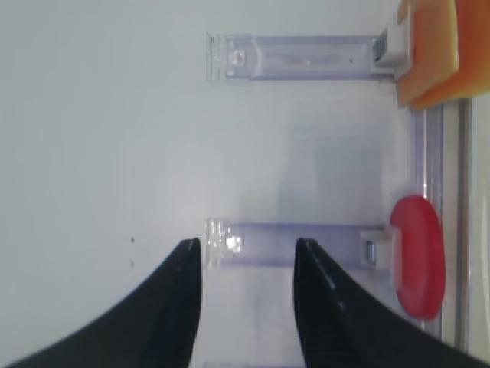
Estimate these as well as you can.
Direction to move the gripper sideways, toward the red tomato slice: right.
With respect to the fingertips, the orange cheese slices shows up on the right side of the frame.
